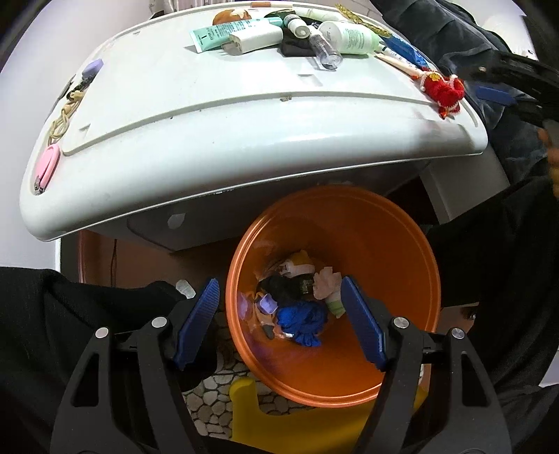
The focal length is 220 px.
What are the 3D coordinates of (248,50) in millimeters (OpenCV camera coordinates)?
(-35, -197, 177)

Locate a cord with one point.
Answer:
(65, 115)

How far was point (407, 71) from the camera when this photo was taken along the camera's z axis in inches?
8.10

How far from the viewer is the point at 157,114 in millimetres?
133

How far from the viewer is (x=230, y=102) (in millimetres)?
146

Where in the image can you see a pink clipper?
(47,164)

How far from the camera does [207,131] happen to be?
0.440 feet

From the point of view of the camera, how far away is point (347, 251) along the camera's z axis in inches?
14.05

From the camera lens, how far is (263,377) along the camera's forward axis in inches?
6.10

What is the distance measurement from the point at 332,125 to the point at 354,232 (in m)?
0.195

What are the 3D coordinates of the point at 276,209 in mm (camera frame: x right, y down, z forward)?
(-4, -18, 205)

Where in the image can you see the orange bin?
(384, 244)

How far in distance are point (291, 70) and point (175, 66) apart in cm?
12.5

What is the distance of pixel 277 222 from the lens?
0.776 ft

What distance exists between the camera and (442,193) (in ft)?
1.334

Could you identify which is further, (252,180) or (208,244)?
(208,244)

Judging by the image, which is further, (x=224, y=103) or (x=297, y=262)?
(x=297, y=262)

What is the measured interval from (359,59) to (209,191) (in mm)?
255

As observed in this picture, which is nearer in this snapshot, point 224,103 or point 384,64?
point 224,103

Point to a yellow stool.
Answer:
(252, 412)

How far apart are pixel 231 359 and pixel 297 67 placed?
0.509m
